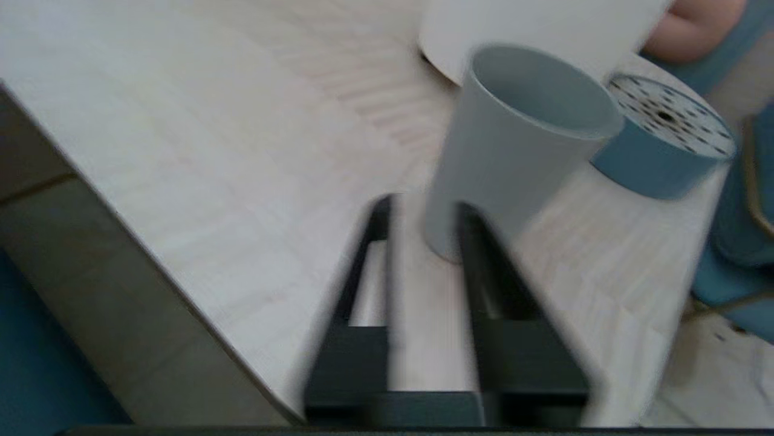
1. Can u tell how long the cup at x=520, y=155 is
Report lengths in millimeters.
120mm
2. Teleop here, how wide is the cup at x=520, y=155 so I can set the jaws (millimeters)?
67mm
